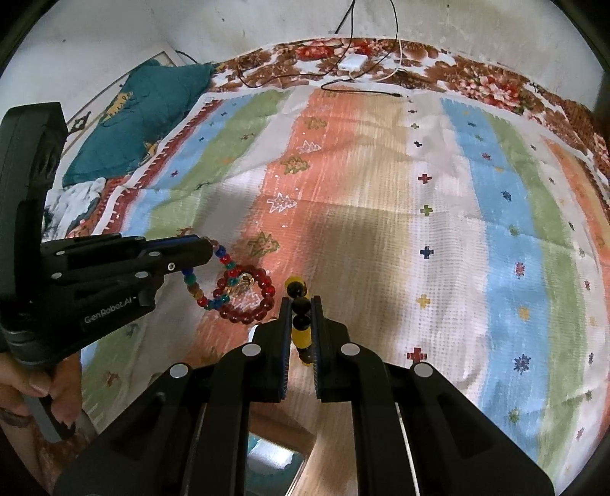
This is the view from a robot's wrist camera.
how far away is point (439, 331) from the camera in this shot 194 millimetres.
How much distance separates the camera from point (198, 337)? 230 millimetres.
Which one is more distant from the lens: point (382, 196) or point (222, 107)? Point (222, 107).
